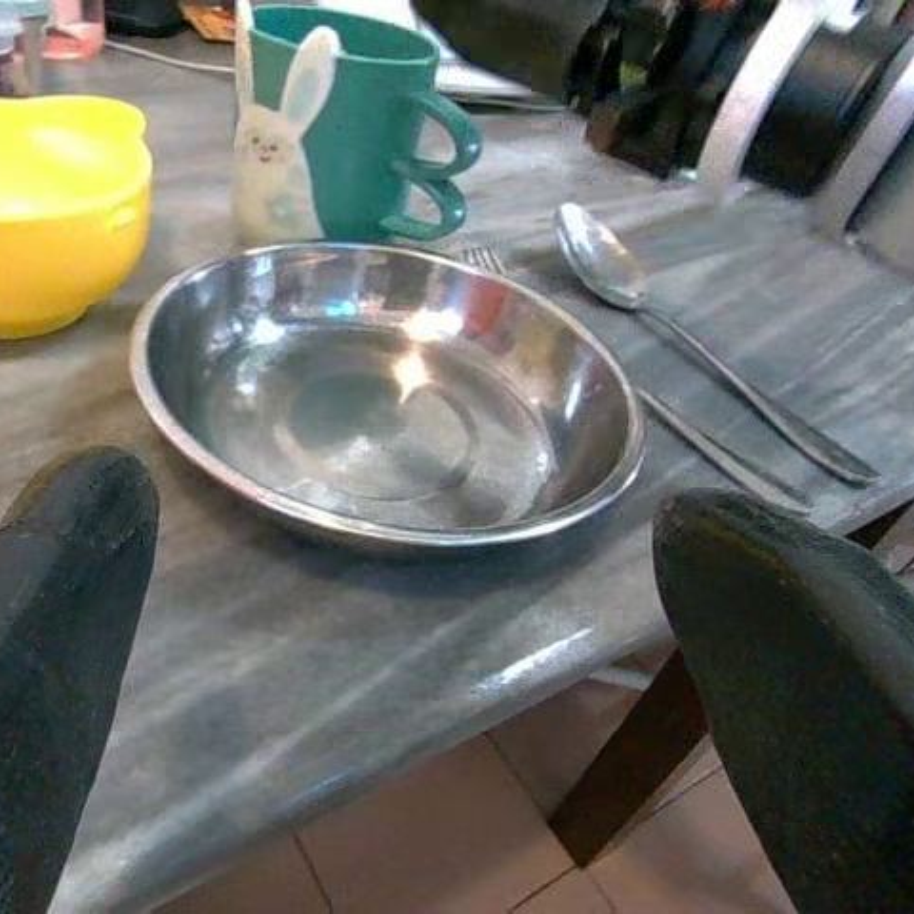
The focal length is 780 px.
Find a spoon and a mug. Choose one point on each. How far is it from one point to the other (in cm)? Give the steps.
Spoon: at (604, 265), depth ≈ 37.2 cm
Mug: at (337, 96), depth ≈ 27.7 cm
Gap in the image plane ≈ 13.1 cm
Depth gap = 37.2 - 27.7 = 9.5 cm
Total distance = sqrt(gap in the image plane^2 + depth gap^2) = sqrt(13.1^2 + 9.5^2) = 16.2 cm
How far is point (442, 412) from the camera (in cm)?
27.5
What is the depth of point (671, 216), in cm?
47.1
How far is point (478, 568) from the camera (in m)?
0.226
